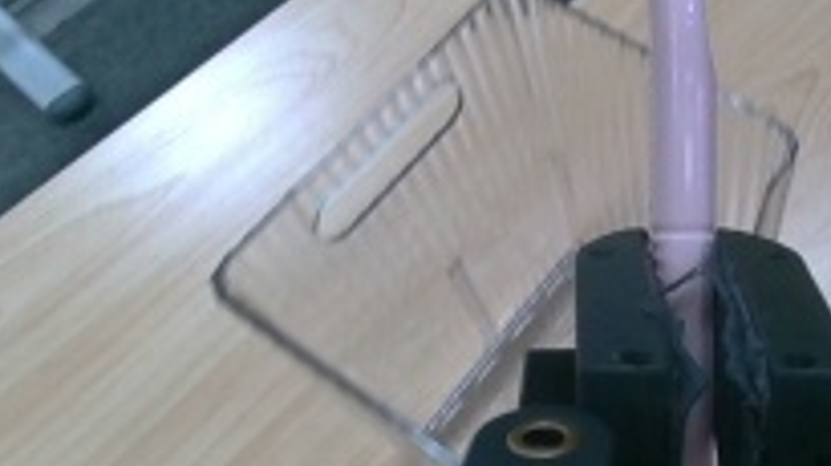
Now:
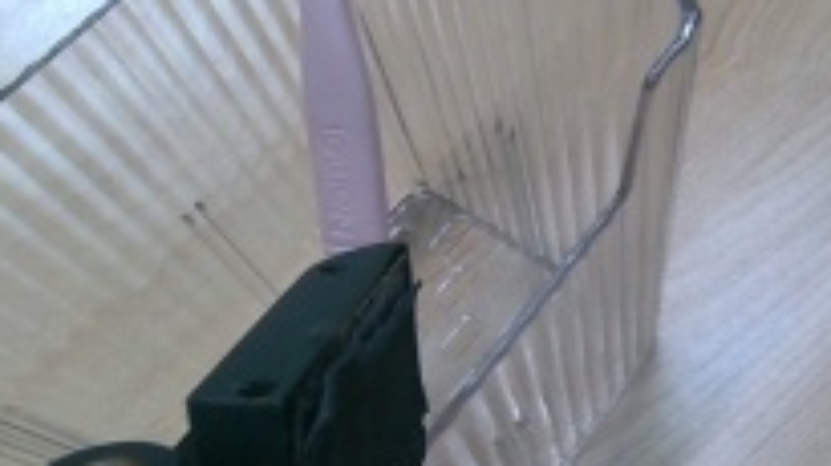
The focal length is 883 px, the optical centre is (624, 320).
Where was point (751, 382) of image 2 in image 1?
hidden
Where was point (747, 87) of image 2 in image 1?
[817, 168]
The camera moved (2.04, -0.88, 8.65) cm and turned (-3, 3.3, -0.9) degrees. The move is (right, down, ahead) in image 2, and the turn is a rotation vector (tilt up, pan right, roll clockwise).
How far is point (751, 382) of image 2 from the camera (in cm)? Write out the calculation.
In image 1: hidden, so can't triangulate
Depth by eye ≈ 20.8 cm
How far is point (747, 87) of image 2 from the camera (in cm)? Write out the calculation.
In image 1: (817, 168)
Lens distortion: small
Without the rotation = (817, 168) rotated by (3, -3.3, 0.9) degrees = (769, 125)
Parallax in y = 125 − 87 = 38 px
Pixels from centre = 125 − 320 = -195 px
Depth = (focal length × move down − pixels from centre × move ahead) ÷ parallax = (883 × (-0.88) − (-195) × 8.65) ÷ 38 = (-777.04 − (-1686.75)) ÷ 38 = 909.71 ÷ 38 = 23.9 cm
